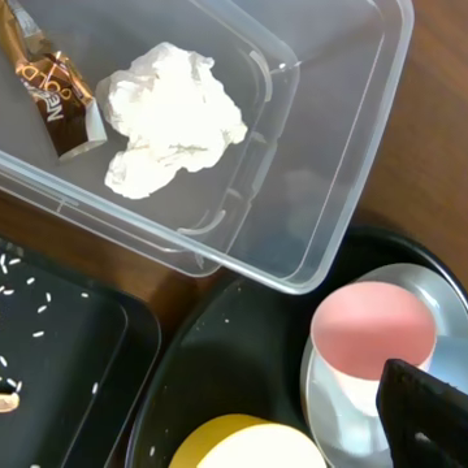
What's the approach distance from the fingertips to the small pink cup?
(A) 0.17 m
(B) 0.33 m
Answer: (A)
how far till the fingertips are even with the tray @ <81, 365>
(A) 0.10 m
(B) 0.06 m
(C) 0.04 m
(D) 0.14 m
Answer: (D)
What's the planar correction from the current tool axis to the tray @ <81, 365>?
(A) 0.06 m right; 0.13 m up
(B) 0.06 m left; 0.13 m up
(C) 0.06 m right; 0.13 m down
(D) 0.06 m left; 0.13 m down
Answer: (D)
